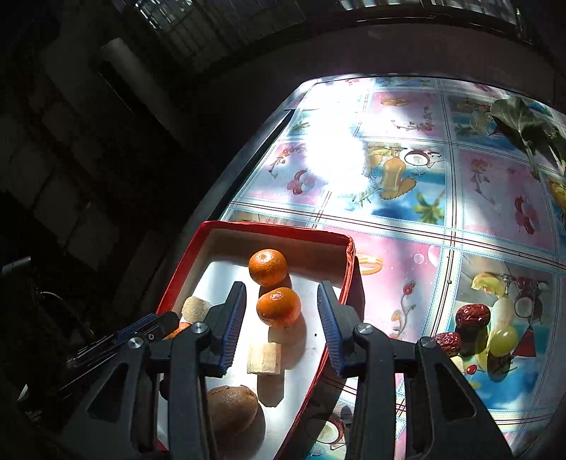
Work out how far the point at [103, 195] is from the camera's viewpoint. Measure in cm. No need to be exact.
130 centimetres
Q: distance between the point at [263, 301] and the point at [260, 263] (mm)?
38 millimetres
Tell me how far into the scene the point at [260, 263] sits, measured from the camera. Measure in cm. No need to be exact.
19 centimetres
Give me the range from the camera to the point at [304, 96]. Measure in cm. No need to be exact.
43 centimetres
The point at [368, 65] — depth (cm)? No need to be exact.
82 centimetres
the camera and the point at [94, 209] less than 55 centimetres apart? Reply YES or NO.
NO
